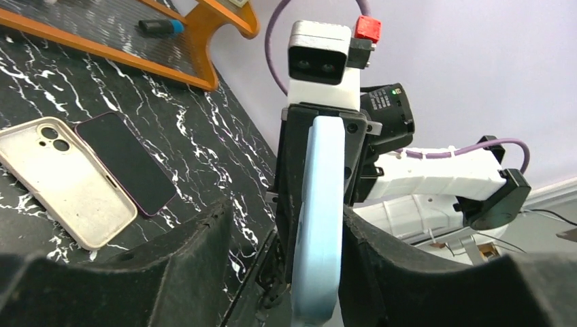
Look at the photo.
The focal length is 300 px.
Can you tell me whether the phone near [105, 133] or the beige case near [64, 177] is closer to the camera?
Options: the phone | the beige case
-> the beige case
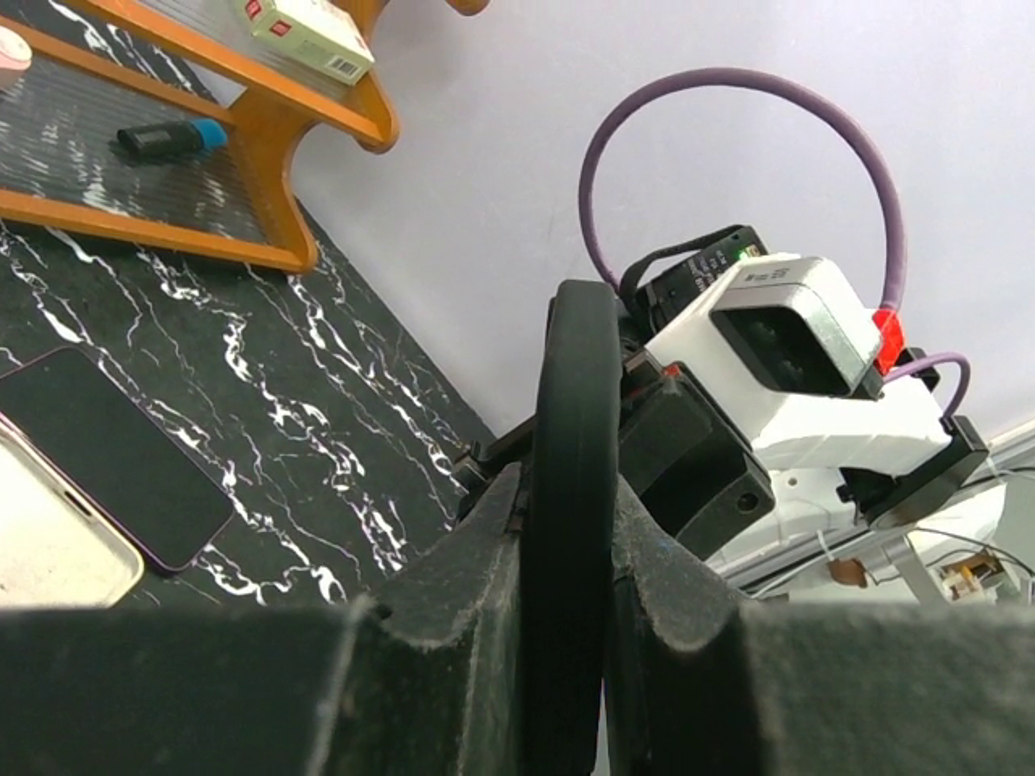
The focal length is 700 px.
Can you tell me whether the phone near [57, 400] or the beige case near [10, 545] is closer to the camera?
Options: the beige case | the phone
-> the beige case
